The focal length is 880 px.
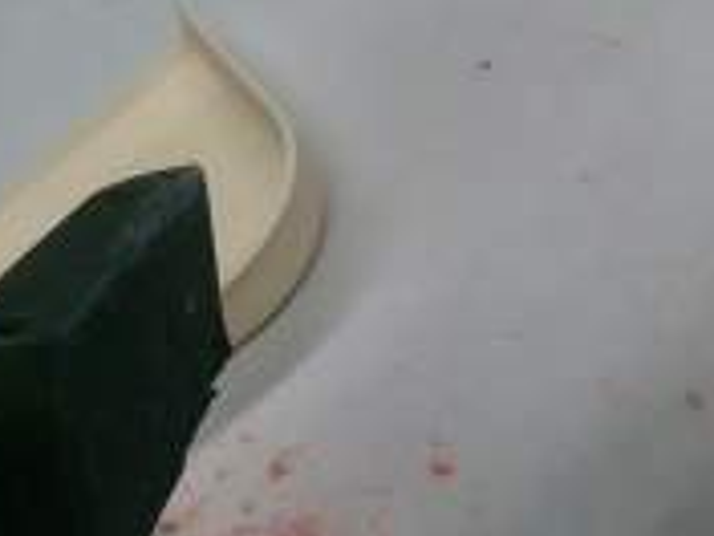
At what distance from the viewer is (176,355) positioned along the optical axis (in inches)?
3.96

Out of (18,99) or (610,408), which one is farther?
(18,99)

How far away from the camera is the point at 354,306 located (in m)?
0.183

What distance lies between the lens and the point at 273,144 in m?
0.206

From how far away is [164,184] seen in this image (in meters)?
0.107

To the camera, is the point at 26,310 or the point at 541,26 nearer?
the point at 26,310

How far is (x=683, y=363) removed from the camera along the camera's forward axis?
147mm

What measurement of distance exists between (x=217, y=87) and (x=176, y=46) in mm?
31

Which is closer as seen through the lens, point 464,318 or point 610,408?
point 610,408

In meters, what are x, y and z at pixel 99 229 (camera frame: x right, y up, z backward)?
(-0.027, 0.004, -0.097)

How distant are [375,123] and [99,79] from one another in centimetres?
9.8

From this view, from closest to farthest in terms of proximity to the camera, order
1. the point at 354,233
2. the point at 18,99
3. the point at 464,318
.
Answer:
1. the point at 464,318
2. the point at 354,233
3. the point at 18,99

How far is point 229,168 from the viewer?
218mm

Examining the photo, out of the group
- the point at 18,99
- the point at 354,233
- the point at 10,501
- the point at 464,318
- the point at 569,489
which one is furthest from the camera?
the point at 18,99

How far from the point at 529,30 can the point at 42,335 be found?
0.517 ft

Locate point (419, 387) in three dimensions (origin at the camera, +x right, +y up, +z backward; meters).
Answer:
(0.012, -0.023, -0.167)

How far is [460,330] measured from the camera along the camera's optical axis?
170mm

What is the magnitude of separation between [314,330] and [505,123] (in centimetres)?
6.2

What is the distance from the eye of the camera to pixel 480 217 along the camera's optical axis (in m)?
0.182

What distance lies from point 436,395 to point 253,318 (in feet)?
0.145

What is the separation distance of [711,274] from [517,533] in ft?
0.191

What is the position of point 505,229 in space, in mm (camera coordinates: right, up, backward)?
(31, 8, -178)

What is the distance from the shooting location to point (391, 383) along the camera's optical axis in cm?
17.0
